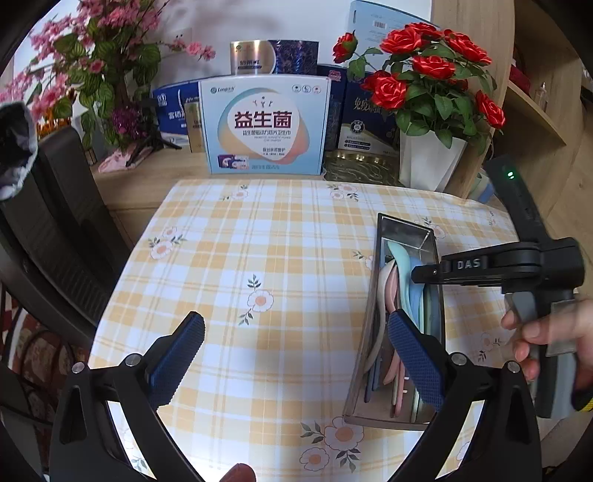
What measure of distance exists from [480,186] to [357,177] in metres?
0.38

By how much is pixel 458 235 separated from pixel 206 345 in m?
0.48

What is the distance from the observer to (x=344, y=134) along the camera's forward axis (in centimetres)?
62.4

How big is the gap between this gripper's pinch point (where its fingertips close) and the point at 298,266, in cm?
17.6

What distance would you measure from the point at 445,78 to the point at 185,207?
1.654 ft

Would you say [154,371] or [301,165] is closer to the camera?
[154,371]

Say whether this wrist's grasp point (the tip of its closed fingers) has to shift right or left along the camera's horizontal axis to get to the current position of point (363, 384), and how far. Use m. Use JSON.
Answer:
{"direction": "right", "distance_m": 0.071}

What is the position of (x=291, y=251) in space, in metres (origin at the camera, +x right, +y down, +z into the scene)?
(-0.005, 0.007, 0.323)

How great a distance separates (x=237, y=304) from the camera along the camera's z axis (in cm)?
26.0

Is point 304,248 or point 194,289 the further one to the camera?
point 304,248

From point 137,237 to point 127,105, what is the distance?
1.486 ft

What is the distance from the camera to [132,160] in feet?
1.88

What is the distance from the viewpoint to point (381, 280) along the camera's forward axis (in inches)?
9.80

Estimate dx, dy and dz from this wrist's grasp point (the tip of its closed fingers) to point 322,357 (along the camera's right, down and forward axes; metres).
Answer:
(0.030, 0.083, 0.091)

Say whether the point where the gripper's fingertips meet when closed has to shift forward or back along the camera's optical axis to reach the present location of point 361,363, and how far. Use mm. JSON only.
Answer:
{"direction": "forward", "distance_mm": 49}

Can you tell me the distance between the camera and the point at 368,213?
398mm

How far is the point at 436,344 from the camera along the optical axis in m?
0.07

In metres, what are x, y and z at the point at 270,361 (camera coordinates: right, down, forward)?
(-0.026, 0.120, 0.215)

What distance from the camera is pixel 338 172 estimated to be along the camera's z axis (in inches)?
21.74

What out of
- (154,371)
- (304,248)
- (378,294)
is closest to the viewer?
(154,371)

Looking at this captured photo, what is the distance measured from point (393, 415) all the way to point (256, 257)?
0.26 m

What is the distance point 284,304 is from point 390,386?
0.16 meters

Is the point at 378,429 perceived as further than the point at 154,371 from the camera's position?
Yes

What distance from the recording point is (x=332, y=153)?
61.1 centimetres

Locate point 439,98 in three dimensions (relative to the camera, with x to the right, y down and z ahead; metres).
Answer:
(0.231, -0.238, 0.253)

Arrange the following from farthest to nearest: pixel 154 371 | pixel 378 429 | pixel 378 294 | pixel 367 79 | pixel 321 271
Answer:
pixel 367 79 → pixel 321 271 → pixel 378 294 → pixel 378 429 → pixel 154 371

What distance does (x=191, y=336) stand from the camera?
92mm
